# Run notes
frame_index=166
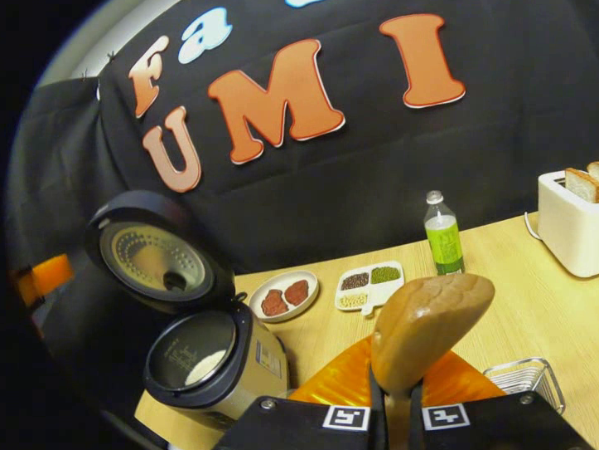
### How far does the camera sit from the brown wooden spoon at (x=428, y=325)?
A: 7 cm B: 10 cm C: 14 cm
A

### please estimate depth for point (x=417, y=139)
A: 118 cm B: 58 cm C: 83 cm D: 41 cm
B

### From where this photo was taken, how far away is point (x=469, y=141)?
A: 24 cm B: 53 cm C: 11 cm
B

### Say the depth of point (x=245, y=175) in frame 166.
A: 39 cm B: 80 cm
B

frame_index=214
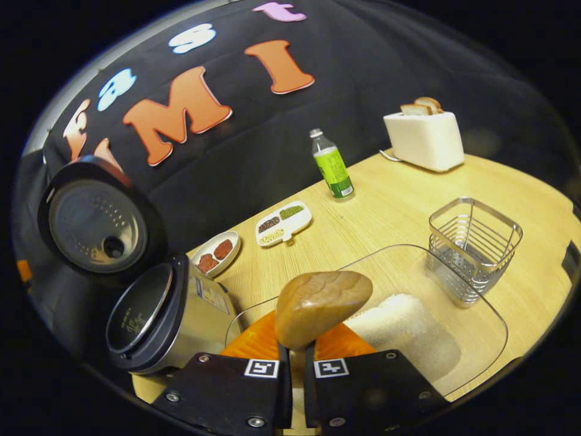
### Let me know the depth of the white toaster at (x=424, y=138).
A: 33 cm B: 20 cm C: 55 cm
A

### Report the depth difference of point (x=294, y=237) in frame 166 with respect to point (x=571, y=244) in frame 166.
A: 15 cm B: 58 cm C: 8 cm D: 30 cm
B

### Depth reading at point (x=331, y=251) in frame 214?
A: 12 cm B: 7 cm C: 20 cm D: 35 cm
D

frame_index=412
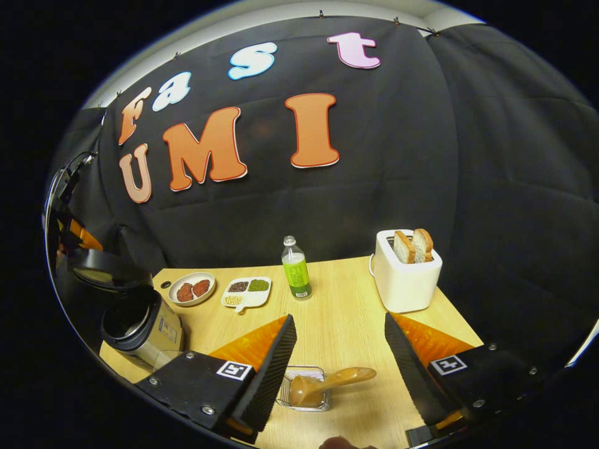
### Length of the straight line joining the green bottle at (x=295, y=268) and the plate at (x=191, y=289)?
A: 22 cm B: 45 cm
B

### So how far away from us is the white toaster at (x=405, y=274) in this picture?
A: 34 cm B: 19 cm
A

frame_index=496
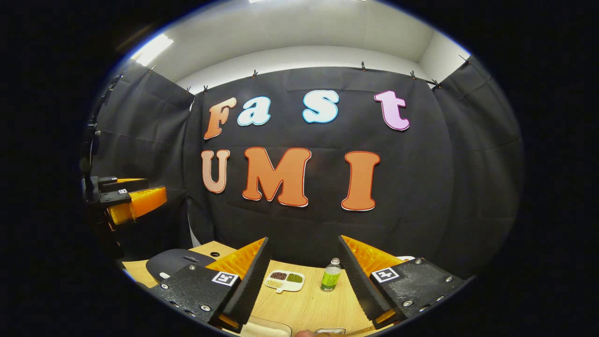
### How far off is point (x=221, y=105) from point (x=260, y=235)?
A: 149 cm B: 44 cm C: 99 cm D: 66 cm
C

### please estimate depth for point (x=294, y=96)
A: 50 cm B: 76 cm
B

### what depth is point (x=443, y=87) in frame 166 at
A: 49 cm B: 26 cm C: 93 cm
A

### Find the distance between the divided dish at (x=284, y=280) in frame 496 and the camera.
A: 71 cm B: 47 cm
B

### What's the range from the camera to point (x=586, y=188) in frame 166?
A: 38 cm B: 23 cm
B

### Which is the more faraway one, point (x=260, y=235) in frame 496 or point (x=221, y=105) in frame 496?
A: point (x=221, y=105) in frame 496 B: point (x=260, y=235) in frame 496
A

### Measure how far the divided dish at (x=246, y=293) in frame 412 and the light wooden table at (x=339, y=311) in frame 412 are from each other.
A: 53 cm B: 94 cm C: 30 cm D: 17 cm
C

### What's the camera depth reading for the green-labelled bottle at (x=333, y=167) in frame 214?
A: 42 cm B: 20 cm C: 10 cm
A

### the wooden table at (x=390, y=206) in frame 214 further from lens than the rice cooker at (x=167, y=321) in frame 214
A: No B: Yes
B

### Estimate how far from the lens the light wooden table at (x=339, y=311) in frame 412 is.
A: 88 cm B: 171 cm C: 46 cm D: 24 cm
C

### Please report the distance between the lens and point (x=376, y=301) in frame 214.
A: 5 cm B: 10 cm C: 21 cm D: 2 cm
C

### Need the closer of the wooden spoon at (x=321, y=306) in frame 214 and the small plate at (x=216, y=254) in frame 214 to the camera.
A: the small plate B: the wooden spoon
B

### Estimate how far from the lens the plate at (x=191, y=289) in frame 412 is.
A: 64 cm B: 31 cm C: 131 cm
A

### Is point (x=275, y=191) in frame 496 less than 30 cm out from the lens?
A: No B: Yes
A

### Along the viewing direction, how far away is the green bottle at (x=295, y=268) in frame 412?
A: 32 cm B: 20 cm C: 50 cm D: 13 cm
C

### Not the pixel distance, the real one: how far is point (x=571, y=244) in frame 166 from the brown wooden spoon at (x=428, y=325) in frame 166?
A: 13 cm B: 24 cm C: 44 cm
C

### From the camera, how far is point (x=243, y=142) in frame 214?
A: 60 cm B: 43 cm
A

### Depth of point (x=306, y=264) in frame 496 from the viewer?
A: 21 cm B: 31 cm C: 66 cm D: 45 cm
C

